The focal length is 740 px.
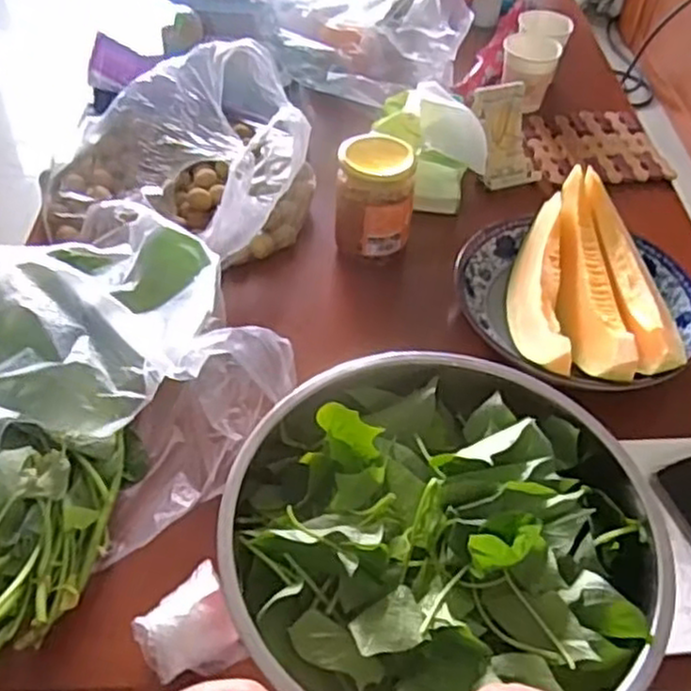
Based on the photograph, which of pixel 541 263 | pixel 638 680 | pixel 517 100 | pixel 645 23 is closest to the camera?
pixel 638 680

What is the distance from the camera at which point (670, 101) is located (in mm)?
1682

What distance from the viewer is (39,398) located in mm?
465

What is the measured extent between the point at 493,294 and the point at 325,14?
0.463 metres

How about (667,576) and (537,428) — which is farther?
(537,428)

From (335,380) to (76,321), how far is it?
0.593ft

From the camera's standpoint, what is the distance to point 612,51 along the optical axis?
6.761 ft

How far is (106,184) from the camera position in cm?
75.8

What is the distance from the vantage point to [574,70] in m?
0.972

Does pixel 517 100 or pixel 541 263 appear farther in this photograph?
pixel 517 100

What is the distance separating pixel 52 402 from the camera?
1.531 feet

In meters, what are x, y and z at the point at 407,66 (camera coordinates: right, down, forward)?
(0.081, -0.365, 0.955)

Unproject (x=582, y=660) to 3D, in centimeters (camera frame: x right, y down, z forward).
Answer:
(12.8, 17.0, 40.0)

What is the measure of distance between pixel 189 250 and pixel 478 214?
366mm

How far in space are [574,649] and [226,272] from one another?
465 mm

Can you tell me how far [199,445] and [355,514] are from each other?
17.1 centimetres

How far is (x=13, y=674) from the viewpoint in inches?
19.31

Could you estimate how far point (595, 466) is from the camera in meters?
0.515

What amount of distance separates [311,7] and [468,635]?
77.6cm

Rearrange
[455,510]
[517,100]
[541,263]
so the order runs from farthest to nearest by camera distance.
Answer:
[517,100] → [541,263] → [455,510]

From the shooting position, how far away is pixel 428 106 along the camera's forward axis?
2.516ft

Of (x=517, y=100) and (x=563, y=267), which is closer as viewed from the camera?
(x=563, y=267)

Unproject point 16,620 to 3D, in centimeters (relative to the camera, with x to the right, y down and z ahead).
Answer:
(-20.3, 17.0, 46.4)
